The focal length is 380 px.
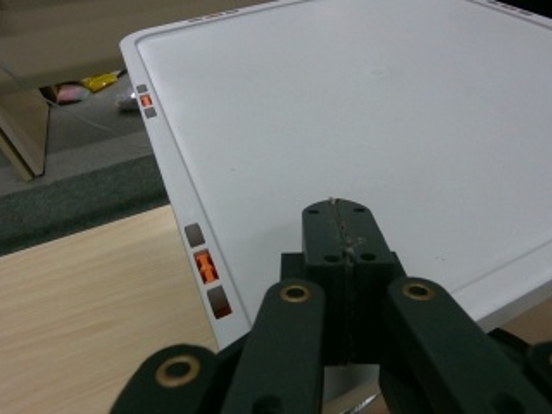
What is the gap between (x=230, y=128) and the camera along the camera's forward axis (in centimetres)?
17.0

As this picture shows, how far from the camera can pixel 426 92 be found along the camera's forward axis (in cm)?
17.9

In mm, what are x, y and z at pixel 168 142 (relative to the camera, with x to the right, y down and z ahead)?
(-45, -27, 160)

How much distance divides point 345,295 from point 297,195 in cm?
5.2

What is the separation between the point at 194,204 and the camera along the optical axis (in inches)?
5.20

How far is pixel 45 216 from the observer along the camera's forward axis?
1.375 m

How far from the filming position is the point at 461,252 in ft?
0.303

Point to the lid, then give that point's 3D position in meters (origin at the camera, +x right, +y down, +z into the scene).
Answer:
[421, 130], at (0.063, -0.033, 0.157)

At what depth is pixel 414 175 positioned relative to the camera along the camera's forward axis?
0.127 metres

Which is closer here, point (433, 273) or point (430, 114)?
point (433, 273)

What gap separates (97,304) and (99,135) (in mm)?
1616

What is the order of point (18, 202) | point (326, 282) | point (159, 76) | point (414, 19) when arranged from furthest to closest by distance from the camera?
1. point (18, 202)
2. point (414, 19)
3. point (159, 76)
4. point (326, 282)

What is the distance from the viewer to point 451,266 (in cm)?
9.0

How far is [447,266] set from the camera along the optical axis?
90 millimetres

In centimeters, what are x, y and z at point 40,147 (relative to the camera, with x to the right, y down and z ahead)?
(-99.5, -25.3, 165.1)

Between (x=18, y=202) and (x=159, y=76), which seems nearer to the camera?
(x=159, y=76)

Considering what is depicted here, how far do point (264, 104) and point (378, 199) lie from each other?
89mm

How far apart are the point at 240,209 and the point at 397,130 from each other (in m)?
0.084
